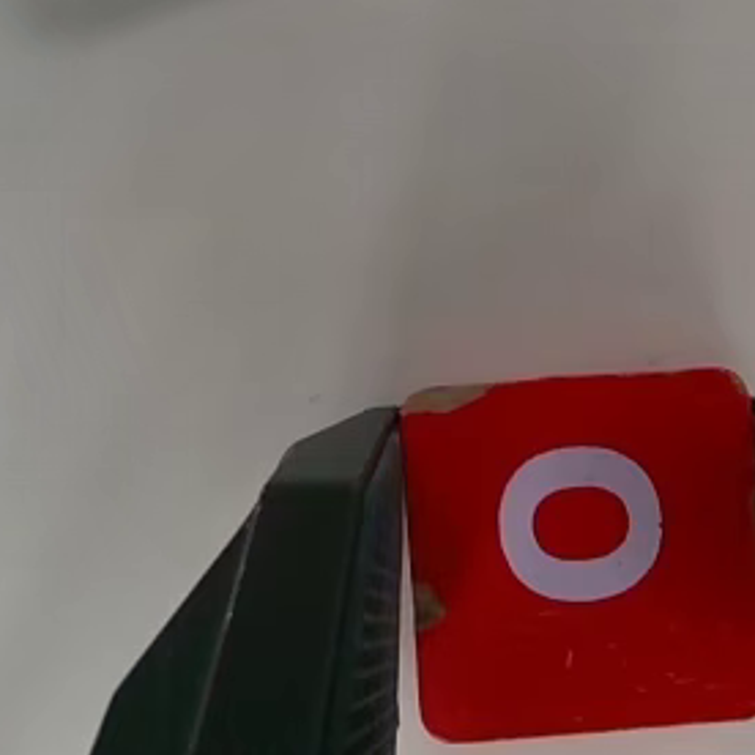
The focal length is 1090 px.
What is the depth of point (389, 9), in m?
0.101
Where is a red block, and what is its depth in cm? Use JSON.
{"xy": [578, 507], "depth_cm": 9.7}
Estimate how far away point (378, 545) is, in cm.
8.3
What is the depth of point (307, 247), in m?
0.106
